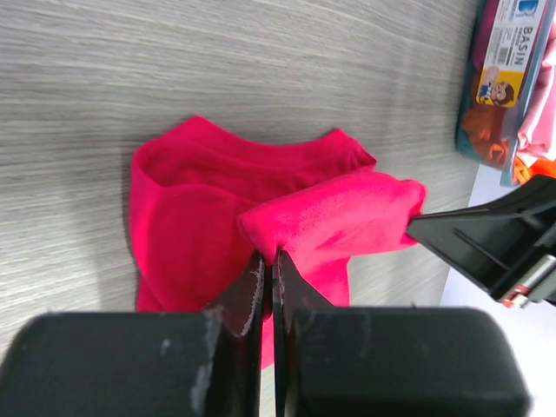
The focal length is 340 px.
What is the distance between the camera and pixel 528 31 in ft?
1.23

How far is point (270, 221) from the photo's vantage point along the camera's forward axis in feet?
0.46

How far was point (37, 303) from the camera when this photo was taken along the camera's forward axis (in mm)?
178

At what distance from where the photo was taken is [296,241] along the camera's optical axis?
0.15 meters

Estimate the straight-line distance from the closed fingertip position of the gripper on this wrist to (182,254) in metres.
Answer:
0.09

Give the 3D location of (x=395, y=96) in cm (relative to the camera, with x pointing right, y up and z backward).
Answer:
(12.2, 11.8, -35.3)

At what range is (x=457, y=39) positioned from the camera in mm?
408

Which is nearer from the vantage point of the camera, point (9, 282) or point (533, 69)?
point (9, 282)

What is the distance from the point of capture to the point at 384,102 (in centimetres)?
34.2

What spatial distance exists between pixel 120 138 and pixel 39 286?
88mm

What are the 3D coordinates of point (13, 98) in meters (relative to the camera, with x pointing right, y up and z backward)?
(-0.115, 0.049, -0.147)

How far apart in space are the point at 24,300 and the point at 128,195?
7.3cm

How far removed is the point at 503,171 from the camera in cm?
44.4

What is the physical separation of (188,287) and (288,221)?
11.1 cm

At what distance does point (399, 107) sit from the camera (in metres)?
0.36

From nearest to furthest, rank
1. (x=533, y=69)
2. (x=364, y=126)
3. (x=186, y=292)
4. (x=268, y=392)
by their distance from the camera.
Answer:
1. (x=268, y=392)
2. (x=186, y=292)
3. (x=364, y=126)
4. (x=533, y=69)

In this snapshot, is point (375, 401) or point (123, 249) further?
point (123, 249)

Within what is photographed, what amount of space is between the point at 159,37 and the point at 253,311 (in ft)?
0.54

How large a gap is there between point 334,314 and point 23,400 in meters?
0.03

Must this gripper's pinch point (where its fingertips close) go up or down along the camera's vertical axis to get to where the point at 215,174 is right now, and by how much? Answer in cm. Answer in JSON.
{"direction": "up", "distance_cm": 4.2}

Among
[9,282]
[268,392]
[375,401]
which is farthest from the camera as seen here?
[9,282]

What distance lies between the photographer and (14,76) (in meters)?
0.14

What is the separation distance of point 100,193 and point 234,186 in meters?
0.08

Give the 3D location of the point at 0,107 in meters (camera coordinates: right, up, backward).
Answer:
(-0.119, 0.044, -0.145)

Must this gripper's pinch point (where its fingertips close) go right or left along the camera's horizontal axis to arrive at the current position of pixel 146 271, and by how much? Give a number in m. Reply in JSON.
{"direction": "left", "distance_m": 0.077}

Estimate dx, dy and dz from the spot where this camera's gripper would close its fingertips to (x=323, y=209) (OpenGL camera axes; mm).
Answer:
(26, 19, -20)

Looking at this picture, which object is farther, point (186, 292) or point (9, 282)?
point (186, 292)
